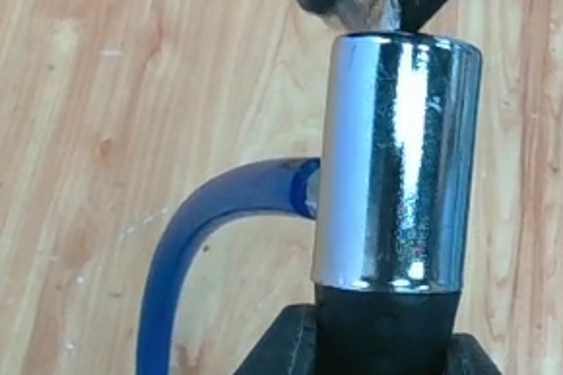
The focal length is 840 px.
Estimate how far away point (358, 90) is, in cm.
12.5
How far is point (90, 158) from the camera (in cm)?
38.5
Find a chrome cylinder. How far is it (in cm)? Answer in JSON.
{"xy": [402, 96], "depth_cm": 12.3}
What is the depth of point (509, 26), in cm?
41.5
